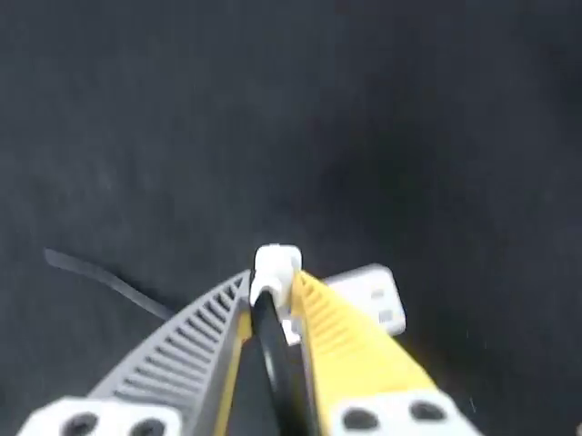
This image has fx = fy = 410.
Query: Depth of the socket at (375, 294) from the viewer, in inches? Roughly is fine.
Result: Roughly 8 inches from the viewpoint.
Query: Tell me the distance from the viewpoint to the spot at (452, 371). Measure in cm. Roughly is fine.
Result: It's roughly 22 centimeters from the lens.
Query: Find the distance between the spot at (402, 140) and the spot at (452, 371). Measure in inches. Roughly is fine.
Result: About 5 inches.
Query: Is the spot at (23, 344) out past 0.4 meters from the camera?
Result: no
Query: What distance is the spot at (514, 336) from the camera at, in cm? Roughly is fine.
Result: About 22 centimeters.
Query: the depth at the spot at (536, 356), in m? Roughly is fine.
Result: 0.22 meters or so.
